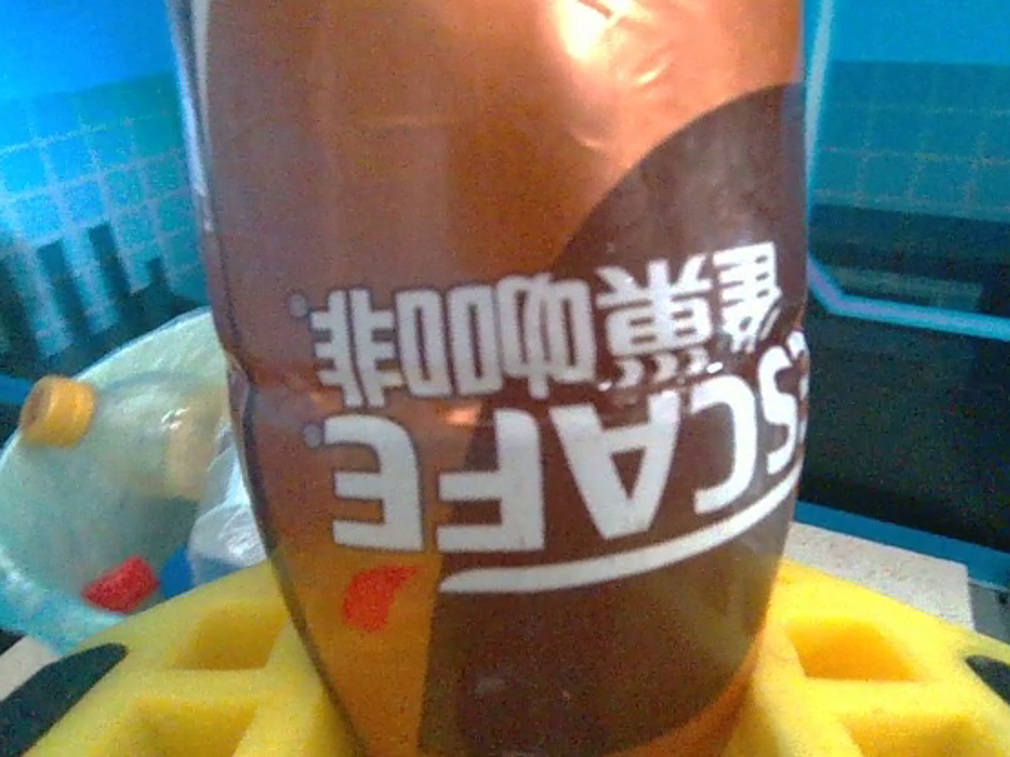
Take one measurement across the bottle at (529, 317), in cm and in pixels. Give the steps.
True span ≈ 4.8 cm
Edges: (215, 321), (801, 314)
Apparent span = sqrt((801 - 215)^2 + (321 - 314)^2) = 586 px
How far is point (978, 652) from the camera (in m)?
0.063
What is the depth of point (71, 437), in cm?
30.6
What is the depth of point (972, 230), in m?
0.534
